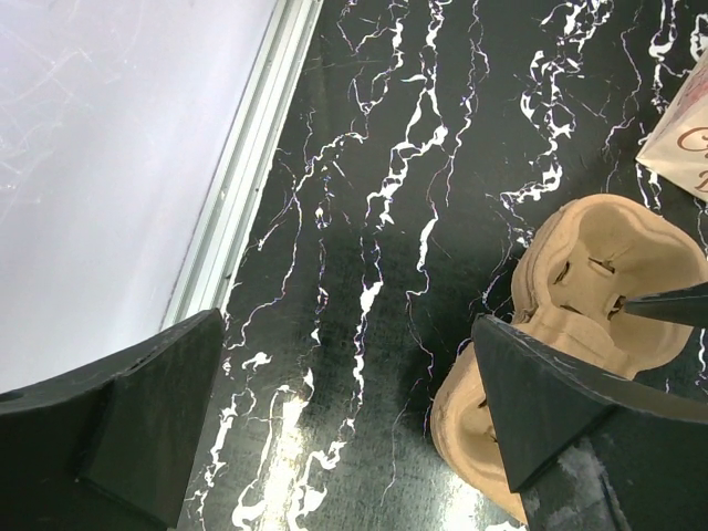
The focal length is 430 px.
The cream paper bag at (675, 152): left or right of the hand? right
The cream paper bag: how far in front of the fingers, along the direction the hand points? 22.1 centimetres
